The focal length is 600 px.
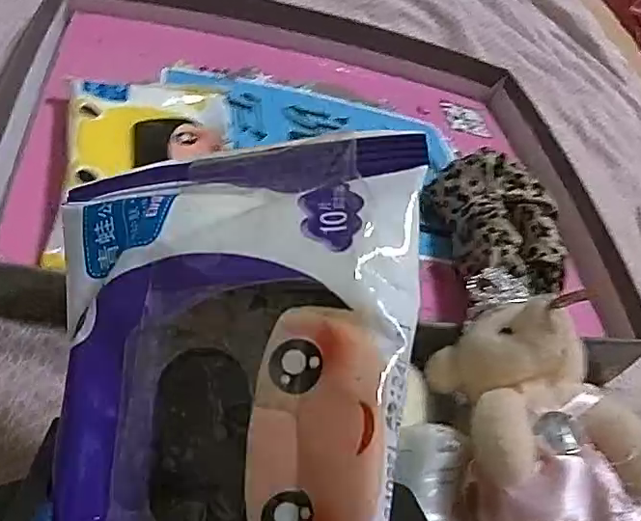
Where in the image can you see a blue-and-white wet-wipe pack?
(236,425)

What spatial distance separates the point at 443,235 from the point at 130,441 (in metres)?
0.222

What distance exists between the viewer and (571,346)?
0.574 feet

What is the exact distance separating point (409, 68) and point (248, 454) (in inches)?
13.36

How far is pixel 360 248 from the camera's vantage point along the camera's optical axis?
0.098m

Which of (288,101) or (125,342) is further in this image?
(288,101)

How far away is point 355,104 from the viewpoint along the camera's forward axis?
33.5cm

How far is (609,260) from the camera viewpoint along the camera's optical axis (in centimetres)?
29.0

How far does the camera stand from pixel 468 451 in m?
0.156

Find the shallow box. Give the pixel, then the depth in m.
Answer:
(535, 130), 0.362 m

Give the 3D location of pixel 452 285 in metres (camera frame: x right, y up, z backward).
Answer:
(0.061, -0.011, -0.267)

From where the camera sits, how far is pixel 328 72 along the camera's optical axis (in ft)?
1.149

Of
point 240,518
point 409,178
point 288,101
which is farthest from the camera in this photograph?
point 288,101

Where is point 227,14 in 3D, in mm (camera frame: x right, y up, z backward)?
(-51, 148, -331)

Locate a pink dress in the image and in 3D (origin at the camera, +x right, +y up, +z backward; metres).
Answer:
(549,499), at (0.063, -0.061, -0.140)

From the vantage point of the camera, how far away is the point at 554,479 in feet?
0.469

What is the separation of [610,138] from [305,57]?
277 mm

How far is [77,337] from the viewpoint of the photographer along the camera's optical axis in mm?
95

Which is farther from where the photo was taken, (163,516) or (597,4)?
(597,4)

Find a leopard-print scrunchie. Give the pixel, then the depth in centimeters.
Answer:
(497,212), 25.1 centimeters

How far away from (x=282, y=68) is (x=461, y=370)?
0.721 ft
